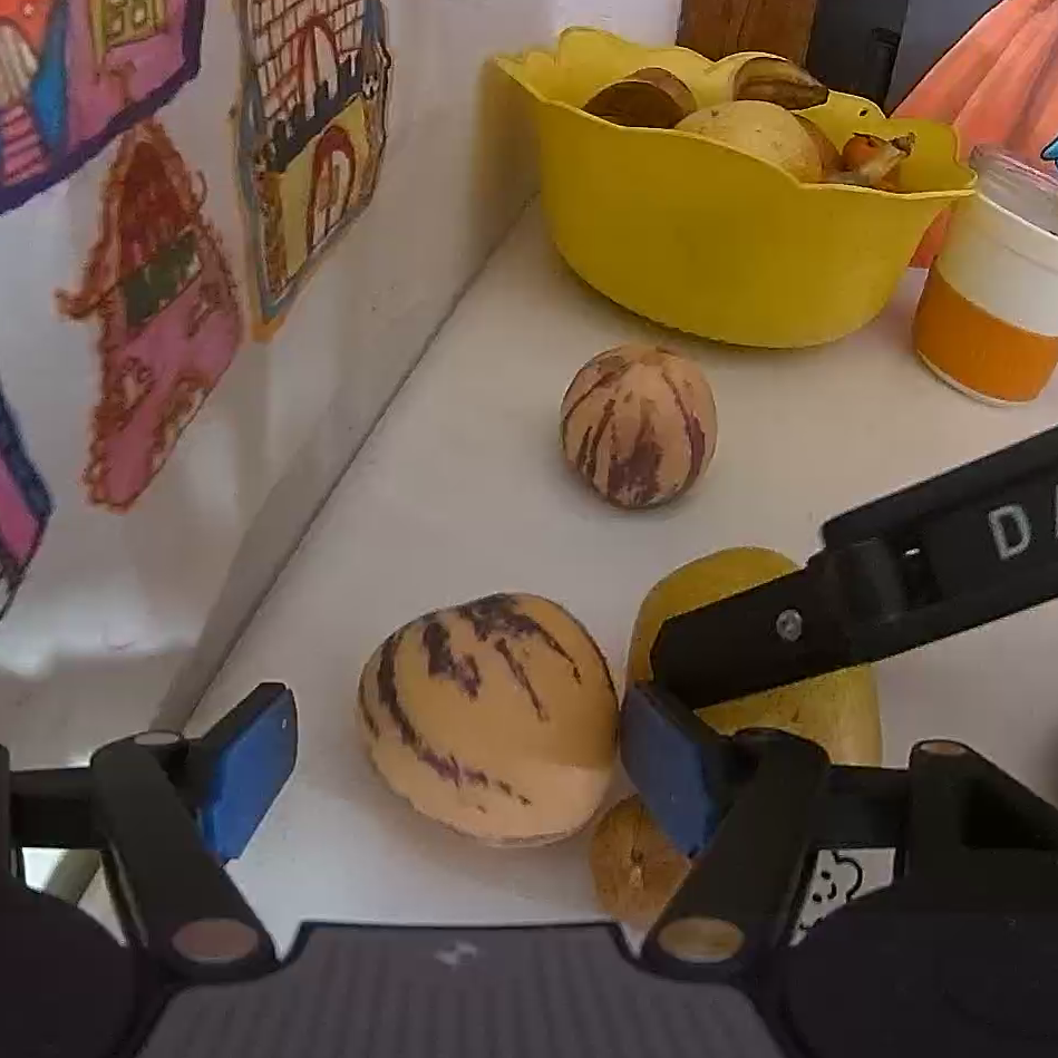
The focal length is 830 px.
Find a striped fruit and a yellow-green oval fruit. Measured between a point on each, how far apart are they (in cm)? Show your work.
Striped fruit: at (640, 414), depth ≈ 23.7 cm
Yellow-green oval fruit: at (485, 705), depth ≈ 14.8 cm
Difference across the image ≈ 7.9 cm
Depth difference = 23.7 − 14.8 = 8.9 cm
Total distance = √(difference across the image² + depth difference²) = √(7.9² + 8.9²) = 11.9 cm
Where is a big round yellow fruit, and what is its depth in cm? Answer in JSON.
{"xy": [832, 710], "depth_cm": 15.0}
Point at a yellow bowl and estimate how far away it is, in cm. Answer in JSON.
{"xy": [696, 232], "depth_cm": 27.9}
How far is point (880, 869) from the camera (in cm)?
17.0
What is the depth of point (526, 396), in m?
0.297
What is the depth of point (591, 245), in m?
0.317
